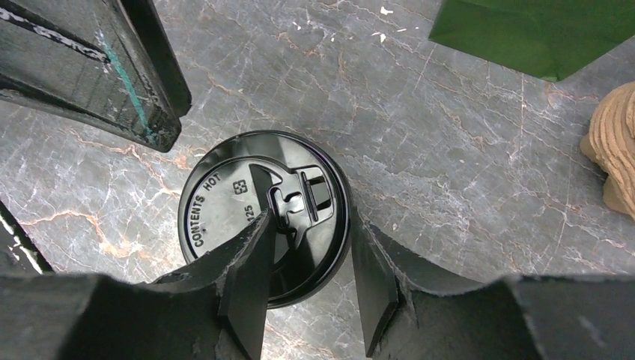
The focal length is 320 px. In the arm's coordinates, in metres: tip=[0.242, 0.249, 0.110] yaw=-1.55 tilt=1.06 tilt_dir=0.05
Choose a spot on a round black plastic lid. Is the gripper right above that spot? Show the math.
Round black plastic lid: at (265, 170)
Spot straight below the gripper: (312, 217)
Offset right in the picture ≈ -0.024 m
Offset up in the picture ≈ 0.023 m
Picture right, in the arm's axes = (cos(yaw), sin(yaw)) = (cos(-1.55), sin(-1.55)) = (0.021, -1.000)
Picture up, in the arm's axes = (-sin(yaw), cos(yaw)) = (1.000, 0.021)
Move = offset right × picture right + offset up × picture up = -0.024 × (0.021, -1.000) + 0.023 × (1.000, 0.021) = (0.022, 0.024) m
Target = tip + move = (0.242, 0.249) + (0.022, 0.024) = (0.264, 0.273) m
Distance to move = √(0.022² + 0.024²) = 0.033 m
Lined up (within 0.02 m)? 0.033 ≥ 0.02, so no
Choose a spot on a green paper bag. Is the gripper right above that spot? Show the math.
Green paper bag: at (541, 37)
Spot straight below the gripper: (312, 217)
Offset right in the picture ≈ 0.156 m
Offset up in the picture ≈ 0.129 m
Picture right, in the arm's axes = (cos(yaw), sin(yaw)) = (cos(-1.55), sin(-1.55)) = (0.021, -1.000)
Picture up, in the arm's axes = (-sin(yaw), cos(yaw)) = (1.000, 0.021)
Move = offset right × picture right + offset up × picture up = 0.156 × (0.021, -1.000) + 0.129 × (1.000, 0.021) = (0.132, -0.153) m
Target = tip + move = (0.242, 0.249) + (0.132, -0.153) = (0.374, 0.096) m
Distance to move = √(0.132² + (-0.153)²) = 0.202 m
Lined up (within 0.02 m)? 0.202 ≥ 0.02, so no
